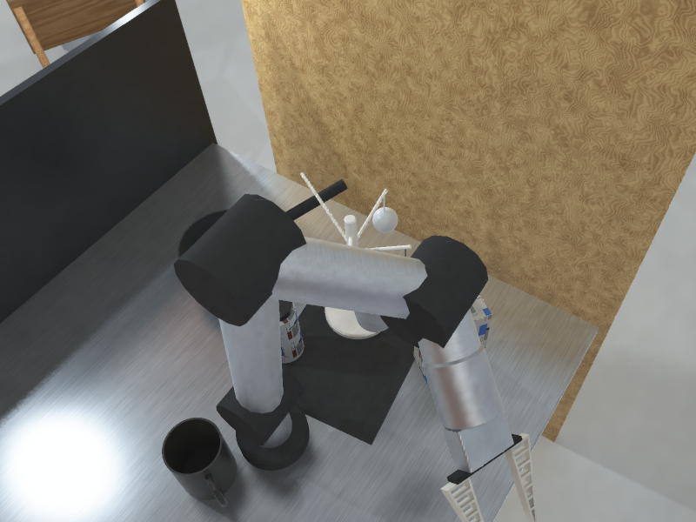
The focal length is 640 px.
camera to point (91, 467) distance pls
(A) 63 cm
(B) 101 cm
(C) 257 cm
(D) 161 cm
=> (B)
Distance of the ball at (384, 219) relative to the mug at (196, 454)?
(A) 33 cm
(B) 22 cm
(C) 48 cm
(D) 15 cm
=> (C)
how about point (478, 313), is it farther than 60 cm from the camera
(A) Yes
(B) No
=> (A)
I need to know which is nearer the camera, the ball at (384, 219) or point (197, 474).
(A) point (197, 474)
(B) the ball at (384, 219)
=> (A)
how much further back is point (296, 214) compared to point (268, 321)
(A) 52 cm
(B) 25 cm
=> (A)
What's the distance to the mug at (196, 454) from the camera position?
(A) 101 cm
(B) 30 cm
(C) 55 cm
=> (A)
